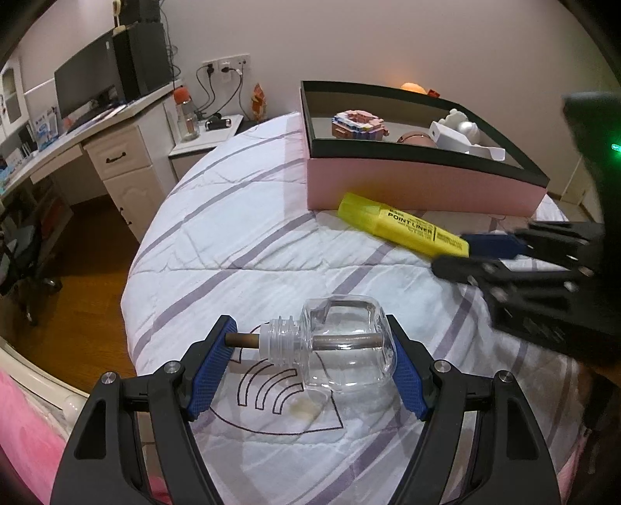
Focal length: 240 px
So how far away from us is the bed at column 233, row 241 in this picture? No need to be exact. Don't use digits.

sixteen centimetres

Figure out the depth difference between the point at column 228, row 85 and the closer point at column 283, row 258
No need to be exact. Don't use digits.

seventy-nine centimetres

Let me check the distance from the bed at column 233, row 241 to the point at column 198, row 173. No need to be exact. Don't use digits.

eleven centimetres

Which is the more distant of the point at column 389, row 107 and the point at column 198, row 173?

the point at column 389, row 107

